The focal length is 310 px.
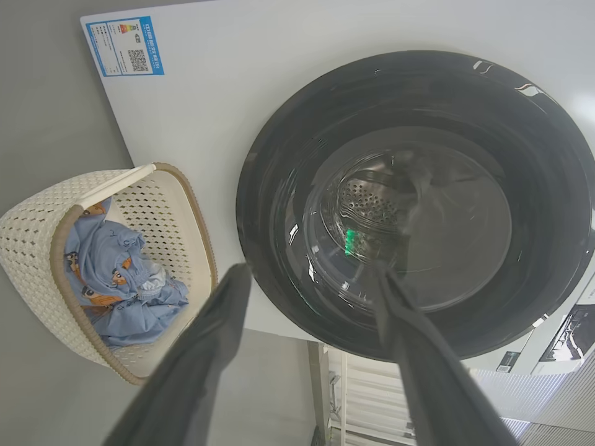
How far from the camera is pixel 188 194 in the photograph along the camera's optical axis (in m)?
0.47

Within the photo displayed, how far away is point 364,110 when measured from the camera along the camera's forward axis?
34.1 centimetres

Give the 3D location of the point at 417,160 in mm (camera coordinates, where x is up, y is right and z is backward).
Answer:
(84, 160, -400)

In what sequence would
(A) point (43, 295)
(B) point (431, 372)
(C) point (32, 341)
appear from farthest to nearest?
(C) point (32, 341) > (A) point (43, 295) > (B) point (431, 372)

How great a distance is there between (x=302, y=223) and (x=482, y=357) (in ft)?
1.36

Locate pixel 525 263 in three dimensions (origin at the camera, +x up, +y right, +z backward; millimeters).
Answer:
(-53, 295, -381)

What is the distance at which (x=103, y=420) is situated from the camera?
1.713 feet

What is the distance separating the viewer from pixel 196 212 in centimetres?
49.6

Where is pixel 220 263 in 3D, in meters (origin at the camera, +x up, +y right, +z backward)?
(-0.073, -0.139, -0.576)

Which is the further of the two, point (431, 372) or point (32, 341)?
point (32, 341)

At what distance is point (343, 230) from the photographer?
0.51 meters

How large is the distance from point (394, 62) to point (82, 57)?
41.1 cm

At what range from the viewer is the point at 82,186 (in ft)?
1.20

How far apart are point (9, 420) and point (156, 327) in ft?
0.62

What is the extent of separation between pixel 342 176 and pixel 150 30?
297 millimetres

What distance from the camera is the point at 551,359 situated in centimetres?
50.4

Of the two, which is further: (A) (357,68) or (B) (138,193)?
(B) (138,193)

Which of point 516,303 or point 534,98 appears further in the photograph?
point 516,303

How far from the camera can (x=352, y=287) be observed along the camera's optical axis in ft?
1.69

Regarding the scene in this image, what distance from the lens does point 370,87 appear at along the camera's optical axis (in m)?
0.32

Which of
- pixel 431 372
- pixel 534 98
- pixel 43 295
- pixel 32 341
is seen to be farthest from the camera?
pixel 32 341

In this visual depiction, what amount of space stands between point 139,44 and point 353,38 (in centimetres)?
26.2

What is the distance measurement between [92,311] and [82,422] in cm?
18.8
